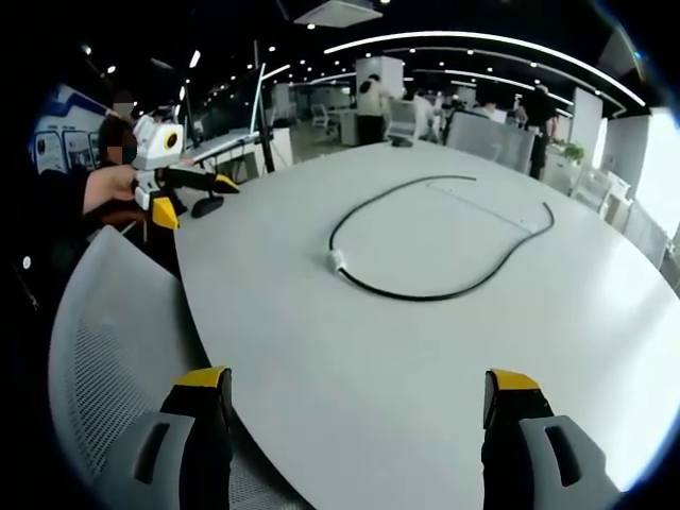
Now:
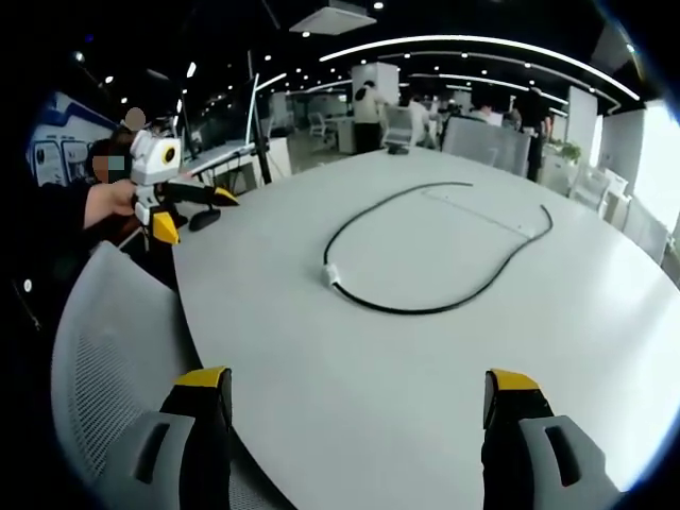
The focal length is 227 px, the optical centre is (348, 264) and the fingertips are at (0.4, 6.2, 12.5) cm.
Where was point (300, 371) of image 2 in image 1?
[304, 357]
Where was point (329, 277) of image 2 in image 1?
[335, 263]
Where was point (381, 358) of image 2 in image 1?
[387, 344]
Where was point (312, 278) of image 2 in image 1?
[317, 264]
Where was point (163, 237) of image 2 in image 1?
[162, 222]
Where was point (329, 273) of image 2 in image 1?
[335, 258]
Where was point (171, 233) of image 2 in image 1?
[170, 218]
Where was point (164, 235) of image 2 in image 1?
[163, 220]
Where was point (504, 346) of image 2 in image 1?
[504, 339]
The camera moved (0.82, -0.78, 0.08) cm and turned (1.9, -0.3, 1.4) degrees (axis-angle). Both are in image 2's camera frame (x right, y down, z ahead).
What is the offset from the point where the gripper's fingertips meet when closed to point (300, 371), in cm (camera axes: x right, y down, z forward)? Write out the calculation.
Match in image 1: (304, 357)
Lens distortion: small
With the camera's turn undone = (304, 357) rotated by (-1.9, 0.3, -1.4) degrees = (307, 367)
Shift in x = 307 - 300 = 7 px, too small to triangulate
Estimated depth ≈ 21.3 cm
Right of the camera ≈ -5.0 cm
Down from the camera ≈ 11.1 cm
From the fingertips = (right, down, depth) - fingertips = (-5.0, 11.1, 21.3) - (0.4, 6.2, 12.5) = (-5.4, 4.9, 8.8) cm
Between the fingers? no
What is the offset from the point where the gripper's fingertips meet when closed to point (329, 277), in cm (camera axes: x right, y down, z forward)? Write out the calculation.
Match in image 1: (335, 263)
Lens distortion: small
With the camera's turn undone = (335, 263) rotated by (-1.9, 0.3, -1.4) degrees = (336, 271)
Shift in x = 336 - 329 = 7 px, too small to triangulate
Estimated depth ≈ 30.9 cm
Right of the camera = (x - centre x) × depth / focal length = (329 - 348) × 30.9 / 227 = -2.6 cm
Down from the camera = (y - centre y) × depth / focal length = (277 - 264) × 30.9 / 227 = 1.8 cm
From the fingertips = (right, down, depth) - fingertips = (-2.6, 1.8, 30.9) - (0.4, 6.2, 12.5) = (-3.0, -4.4, 18.4) cm
Between the fingers? no
